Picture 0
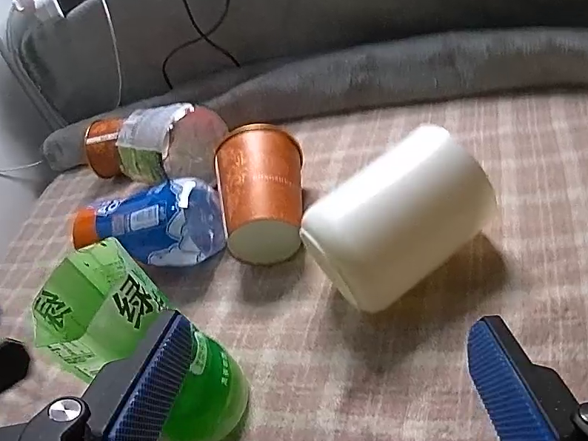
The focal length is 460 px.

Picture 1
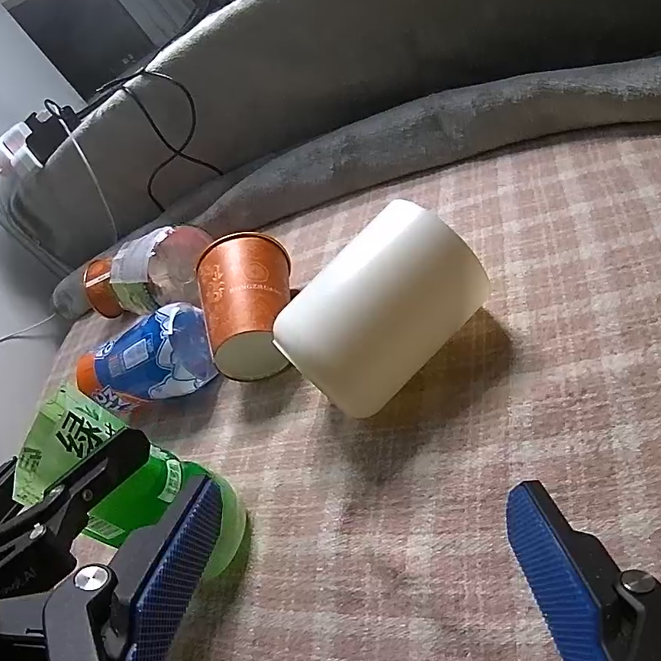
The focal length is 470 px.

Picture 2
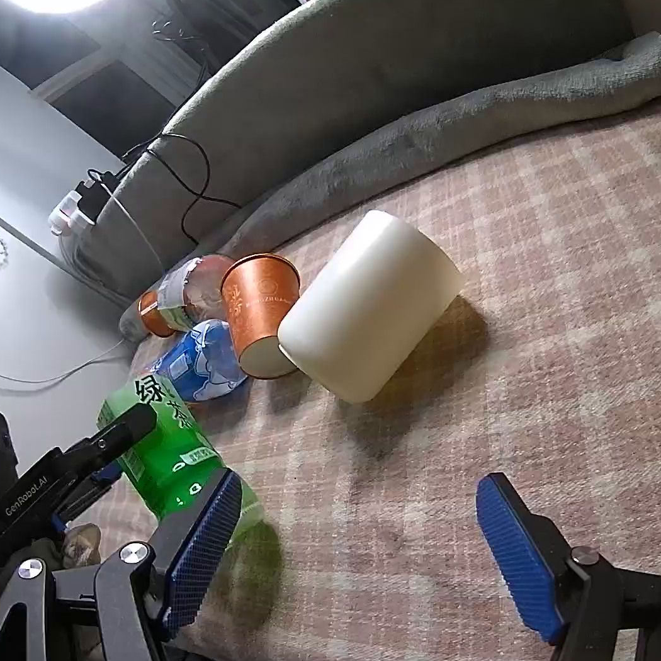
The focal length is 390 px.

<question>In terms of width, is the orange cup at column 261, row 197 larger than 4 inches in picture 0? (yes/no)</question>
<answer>No.</answer>
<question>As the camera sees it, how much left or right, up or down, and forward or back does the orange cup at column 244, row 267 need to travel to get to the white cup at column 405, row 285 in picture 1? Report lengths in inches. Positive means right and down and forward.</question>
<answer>[3.7, 1.1, -3.5]</answer>
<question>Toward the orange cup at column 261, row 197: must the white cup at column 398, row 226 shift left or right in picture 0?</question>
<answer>left</answer>
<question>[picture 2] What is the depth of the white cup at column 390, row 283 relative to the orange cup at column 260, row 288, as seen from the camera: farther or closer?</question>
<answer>closer</answer>
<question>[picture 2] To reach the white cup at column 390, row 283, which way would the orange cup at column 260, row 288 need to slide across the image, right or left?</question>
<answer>right</answer>
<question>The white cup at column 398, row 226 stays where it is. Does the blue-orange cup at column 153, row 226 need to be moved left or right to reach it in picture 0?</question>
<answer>right</answer>
